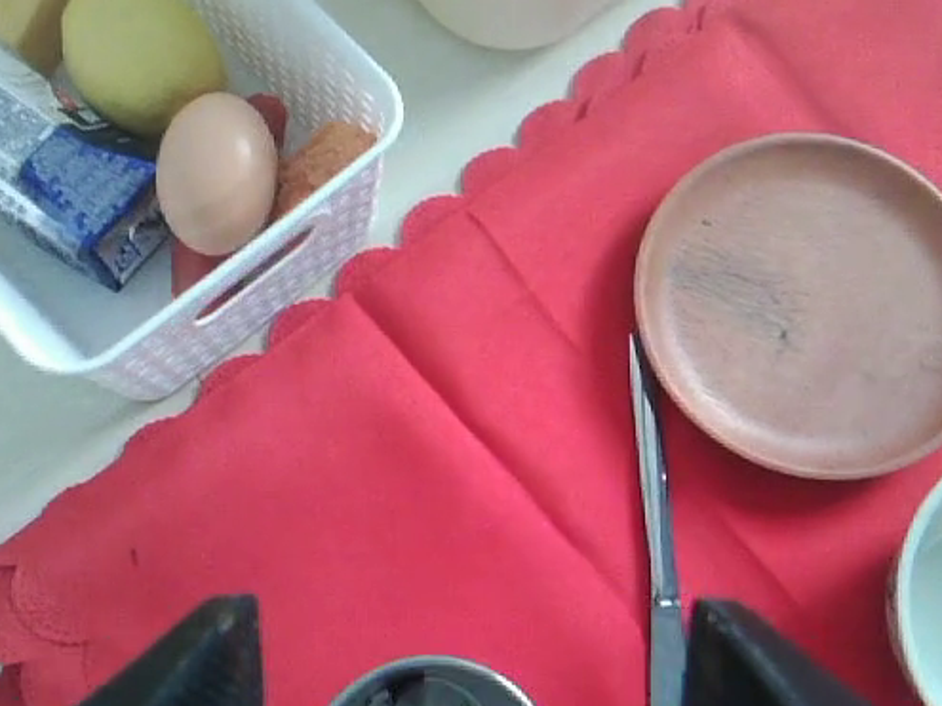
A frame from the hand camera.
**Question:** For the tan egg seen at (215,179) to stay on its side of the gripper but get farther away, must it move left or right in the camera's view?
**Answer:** Left

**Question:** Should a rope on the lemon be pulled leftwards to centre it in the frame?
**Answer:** No

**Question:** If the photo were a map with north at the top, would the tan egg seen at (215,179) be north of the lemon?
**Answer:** No

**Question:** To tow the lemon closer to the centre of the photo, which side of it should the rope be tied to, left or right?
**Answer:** Right

